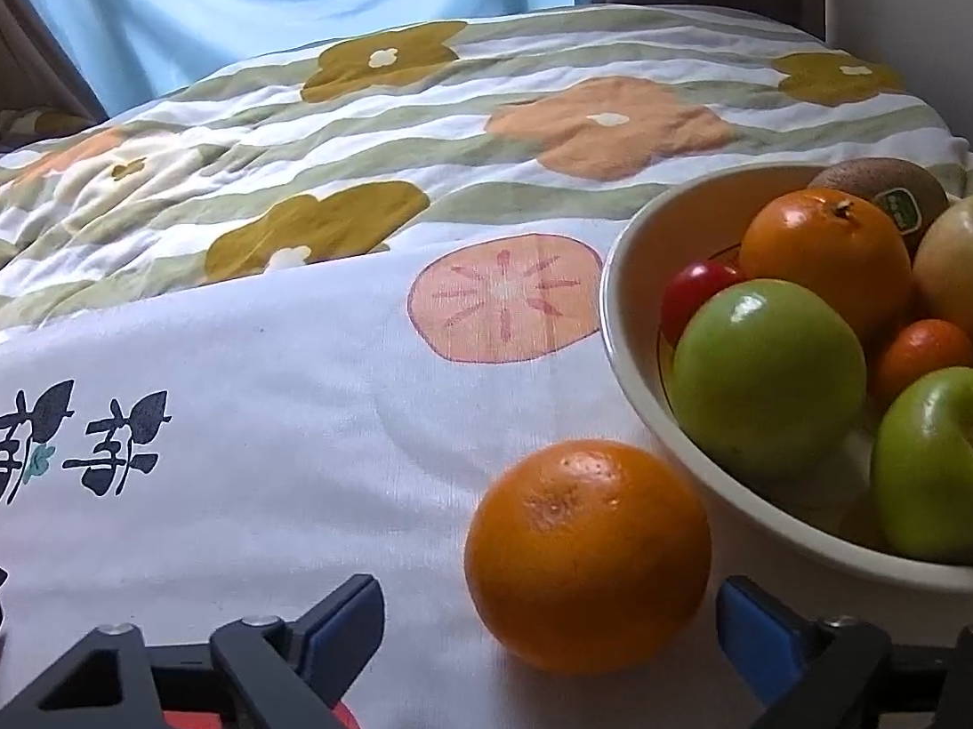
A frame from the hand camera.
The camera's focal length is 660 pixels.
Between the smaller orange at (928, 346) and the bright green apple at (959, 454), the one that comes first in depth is the bright green apple.
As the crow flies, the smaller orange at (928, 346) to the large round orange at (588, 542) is 0.12 m.
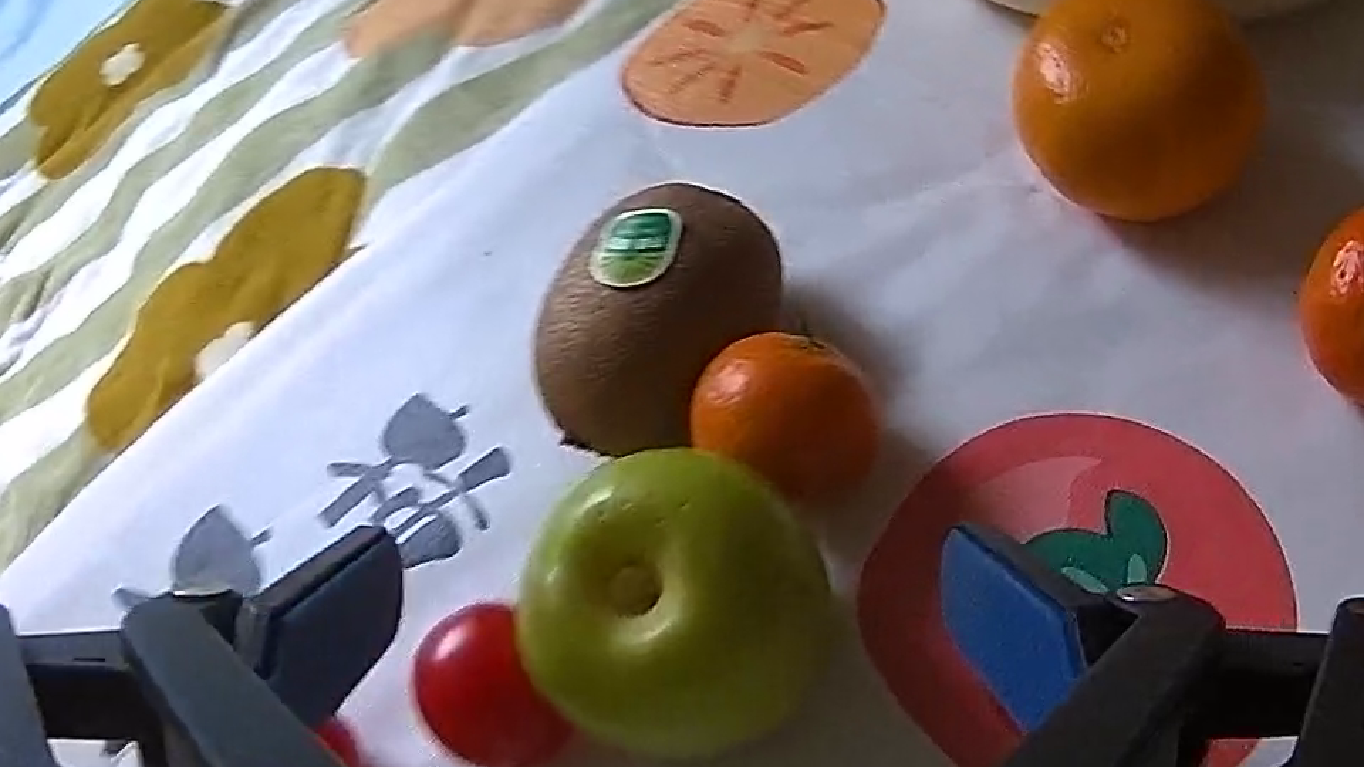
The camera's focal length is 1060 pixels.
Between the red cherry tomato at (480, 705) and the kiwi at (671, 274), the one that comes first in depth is the red cherry tomato.
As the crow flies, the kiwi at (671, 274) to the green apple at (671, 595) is 0.08 m.
